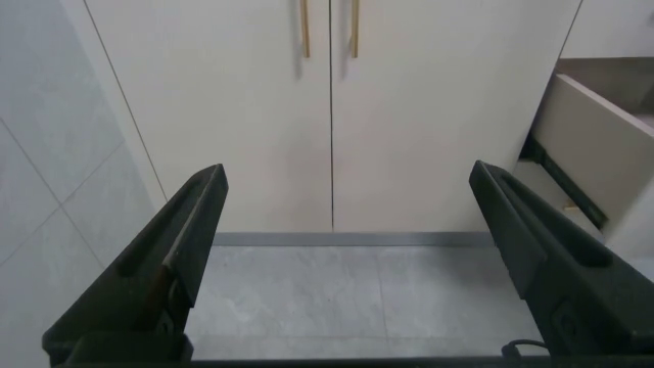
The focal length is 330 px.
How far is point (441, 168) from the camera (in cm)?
73.2
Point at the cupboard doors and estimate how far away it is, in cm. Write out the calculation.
Pixel: (327, 102)
Edges: (133, 116), (330, 116)
Apparent span = 330 − 133 = 197 px
Physical span ≈ 39.8 cm
Distance = focal length × physical span / apparent span = 330 × 39.8 / 197 = 66.7 cm
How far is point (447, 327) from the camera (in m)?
0.78
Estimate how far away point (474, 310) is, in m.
0.81
